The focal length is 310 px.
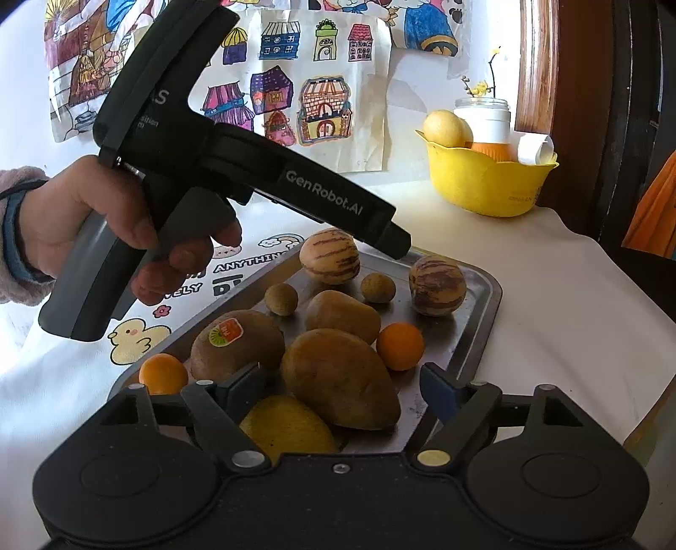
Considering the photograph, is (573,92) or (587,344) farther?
(573,92)

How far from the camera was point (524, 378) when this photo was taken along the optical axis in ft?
0.646

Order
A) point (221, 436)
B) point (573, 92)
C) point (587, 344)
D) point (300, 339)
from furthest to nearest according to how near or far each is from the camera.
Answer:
point (573, 92)
point (587, 344)
point (300, 339)
point (221, 436)

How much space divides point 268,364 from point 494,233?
1.079ft

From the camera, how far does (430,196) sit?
459mm

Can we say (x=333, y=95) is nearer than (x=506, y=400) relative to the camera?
No

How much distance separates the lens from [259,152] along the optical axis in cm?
11.0

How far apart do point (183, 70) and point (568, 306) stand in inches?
13.74

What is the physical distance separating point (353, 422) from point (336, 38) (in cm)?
46.1

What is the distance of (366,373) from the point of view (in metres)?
0.163

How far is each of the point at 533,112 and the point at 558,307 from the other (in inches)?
13.54

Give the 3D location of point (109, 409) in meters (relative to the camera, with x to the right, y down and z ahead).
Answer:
(-0.062, 0.032, 0.064)

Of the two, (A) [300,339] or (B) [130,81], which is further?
(A) [300,339]

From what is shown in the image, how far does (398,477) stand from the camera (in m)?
0.051

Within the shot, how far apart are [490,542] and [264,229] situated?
391 mm

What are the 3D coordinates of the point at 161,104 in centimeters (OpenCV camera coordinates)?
(-6.9, -7.2, 9.1)

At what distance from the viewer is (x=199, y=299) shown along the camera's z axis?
27.9cm

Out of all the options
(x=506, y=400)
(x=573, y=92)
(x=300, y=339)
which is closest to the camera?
(x=506, y=400)

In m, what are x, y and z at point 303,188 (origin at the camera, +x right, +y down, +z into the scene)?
(-0.015, -0.042, 0.124)

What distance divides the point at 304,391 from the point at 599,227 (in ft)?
2.350

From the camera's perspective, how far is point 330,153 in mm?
443

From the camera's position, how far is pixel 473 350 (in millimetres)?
208

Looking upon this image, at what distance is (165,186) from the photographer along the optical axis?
129 mm
